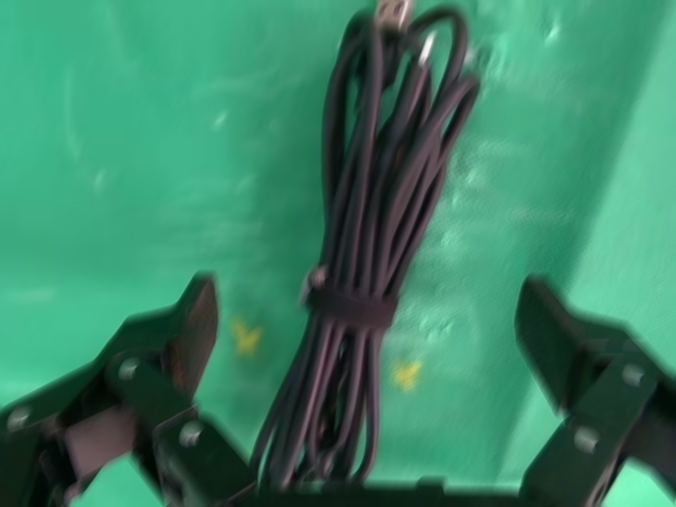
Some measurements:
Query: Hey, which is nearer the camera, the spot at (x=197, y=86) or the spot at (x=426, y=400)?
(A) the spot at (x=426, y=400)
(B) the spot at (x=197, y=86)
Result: (B)
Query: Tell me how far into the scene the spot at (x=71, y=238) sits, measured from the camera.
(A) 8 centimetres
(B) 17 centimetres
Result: (B)
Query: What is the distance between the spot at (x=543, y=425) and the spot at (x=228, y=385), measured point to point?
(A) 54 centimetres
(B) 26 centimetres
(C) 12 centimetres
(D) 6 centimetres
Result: (C)
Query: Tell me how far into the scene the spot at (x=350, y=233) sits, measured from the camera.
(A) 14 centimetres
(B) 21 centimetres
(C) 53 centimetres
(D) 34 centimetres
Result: (A)
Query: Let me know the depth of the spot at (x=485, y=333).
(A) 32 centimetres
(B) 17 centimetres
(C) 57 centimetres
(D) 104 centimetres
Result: (B)
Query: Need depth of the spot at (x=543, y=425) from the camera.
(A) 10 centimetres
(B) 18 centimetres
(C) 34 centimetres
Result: (B)
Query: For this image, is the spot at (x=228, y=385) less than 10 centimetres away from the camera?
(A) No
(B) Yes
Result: (A)
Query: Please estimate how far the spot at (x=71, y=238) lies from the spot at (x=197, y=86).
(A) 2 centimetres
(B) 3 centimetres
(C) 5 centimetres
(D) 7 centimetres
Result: (D)
